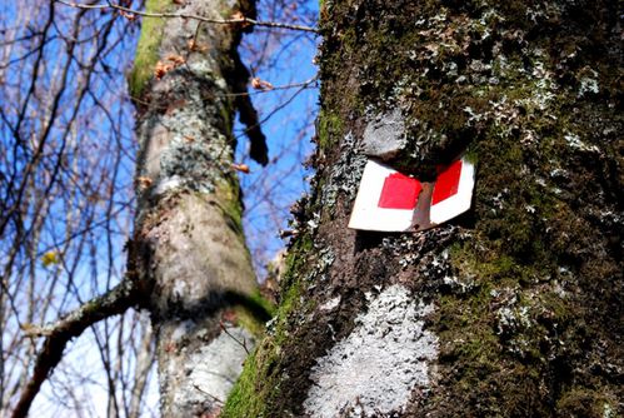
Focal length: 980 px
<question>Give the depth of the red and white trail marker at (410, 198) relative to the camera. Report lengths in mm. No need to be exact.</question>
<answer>about 807 mm</answer>
